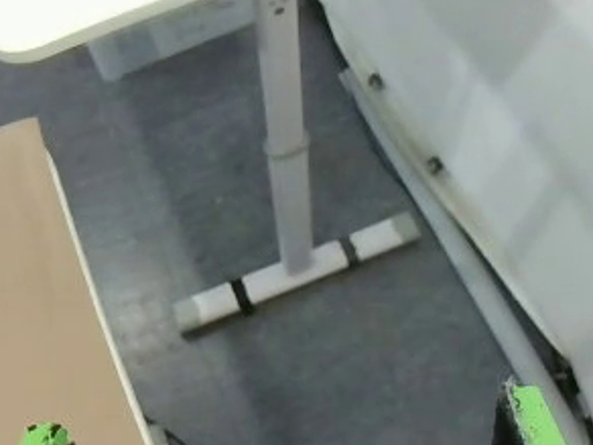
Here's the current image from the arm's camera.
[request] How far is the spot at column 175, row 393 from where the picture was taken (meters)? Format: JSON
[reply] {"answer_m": 1.349}
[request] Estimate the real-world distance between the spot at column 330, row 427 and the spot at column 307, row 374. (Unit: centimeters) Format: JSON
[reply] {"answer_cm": 11.0}
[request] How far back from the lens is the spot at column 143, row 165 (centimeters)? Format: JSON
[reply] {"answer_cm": 160.6}
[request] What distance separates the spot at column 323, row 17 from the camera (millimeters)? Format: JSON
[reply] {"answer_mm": 1805}
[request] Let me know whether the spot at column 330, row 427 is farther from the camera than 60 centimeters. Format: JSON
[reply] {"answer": true}
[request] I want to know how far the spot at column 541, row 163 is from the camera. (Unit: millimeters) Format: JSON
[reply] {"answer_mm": 1150}
